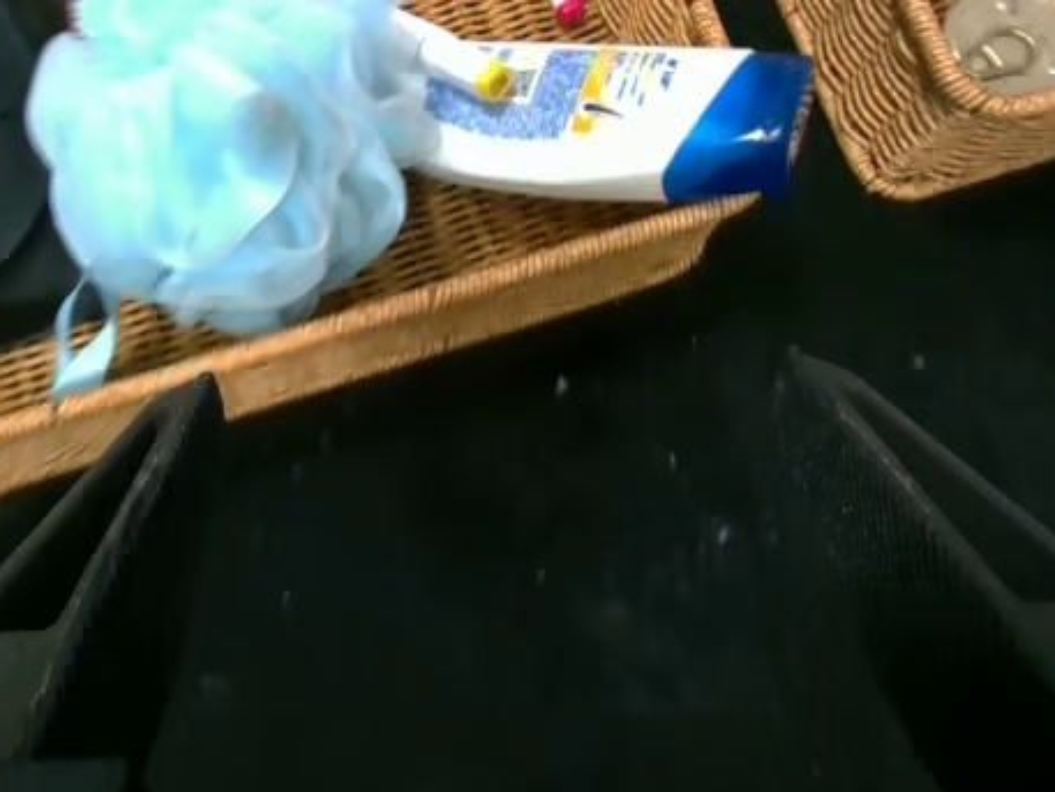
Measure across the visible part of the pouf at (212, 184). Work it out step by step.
Actual size ≈ 12.8 cm
Endpoints: (48, 201), (411, 164)
Size in the image = sqrt((411 - 48)^2 + (201 - 164)^2) = 365 px
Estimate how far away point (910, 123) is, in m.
0.310
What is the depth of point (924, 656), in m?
0.085
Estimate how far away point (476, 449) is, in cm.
31.6
